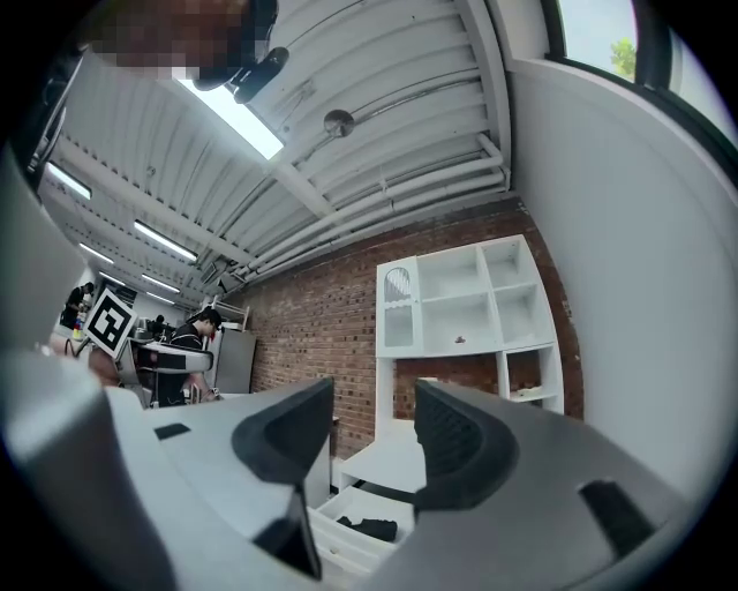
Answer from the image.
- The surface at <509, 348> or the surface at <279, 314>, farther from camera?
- The surface at <279, 314>.
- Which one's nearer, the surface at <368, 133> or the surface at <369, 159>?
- The surface at <368, 133>.
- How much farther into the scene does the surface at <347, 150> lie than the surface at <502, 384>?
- 0.64 m.
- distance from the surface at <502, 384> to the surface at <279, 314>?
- 2.57 m.
